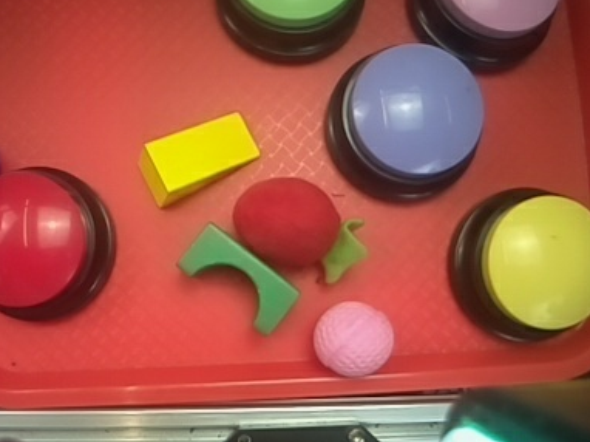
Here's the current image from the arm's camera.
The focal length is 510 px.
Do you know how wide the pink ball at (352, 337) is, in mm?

About 40 mm.

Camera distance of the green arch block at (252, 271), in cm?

About 26.4 cm.

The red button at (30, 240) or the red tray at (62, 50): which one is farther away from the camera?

The red tray.

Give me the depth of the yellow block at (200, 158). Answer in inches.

About 11.0 in.

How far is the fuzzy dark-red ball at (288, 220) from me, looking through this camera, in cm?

About 25.5 cm.

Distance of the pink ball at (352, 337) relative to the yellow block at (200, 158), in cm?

About 12.7 cm.

